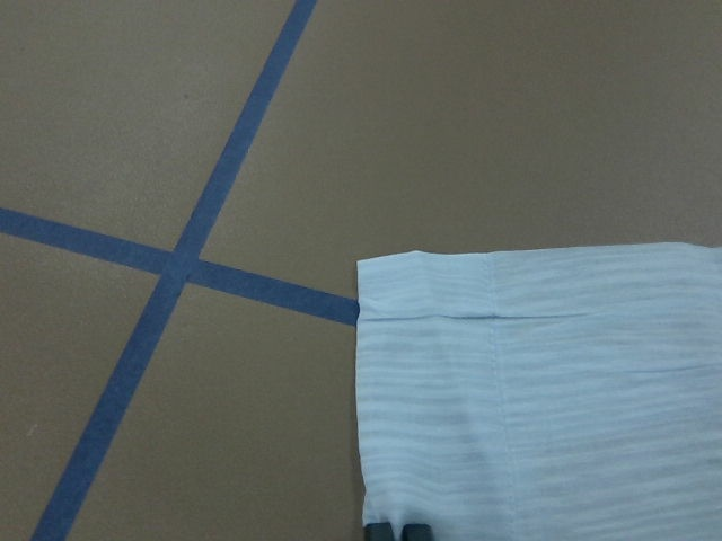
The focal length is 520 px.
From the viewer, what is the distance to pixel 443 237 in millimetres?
202

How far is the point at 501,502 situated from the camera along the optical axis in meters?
0.159

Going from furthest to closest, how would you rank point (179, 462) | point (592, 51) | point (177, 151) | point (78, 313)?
point (592, 51)
point (177, 151)
point (78, 313)
point (179, 462)

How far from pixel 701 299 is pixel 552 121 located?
0.309 feet

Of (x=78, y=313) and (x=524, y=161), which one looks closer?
(x=78, y=313)

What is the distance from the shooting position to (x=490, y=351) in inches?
7.13

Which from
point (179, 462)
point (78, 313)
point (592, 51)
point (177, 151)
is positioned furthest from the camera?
point (592, 51)

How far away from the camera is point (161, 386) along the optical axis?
0.572 feet

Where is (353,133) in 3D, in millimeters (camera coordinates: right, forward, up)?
(-3, 223, 60)

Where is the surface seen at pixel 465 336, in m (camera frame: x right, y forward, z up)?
(0.036, 0.183, -0.022)

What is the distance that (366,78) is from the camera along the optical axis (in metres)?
0.238

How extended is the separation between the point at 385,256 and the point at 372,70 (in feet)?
0.316

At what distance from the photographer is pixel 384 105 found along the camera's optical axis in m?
0.231

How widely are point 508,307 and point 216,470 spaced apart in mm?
113

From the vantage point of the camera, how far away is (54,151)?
0.216 meters

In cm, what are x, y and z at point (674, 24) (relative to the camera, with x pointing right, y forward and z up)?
(15.5, 25.9, 12.4)

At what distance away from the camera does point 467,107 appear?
0.231 metres

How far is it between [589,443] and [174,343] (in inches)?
5.56

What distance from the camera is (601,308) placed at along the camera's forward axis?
0.190 meters

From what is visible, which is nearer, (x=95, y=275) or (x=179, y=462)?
(x=179, y=462)

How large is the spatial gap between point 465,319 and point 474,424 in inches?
1.44

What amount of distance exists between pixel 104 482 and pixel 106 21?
0.689ft
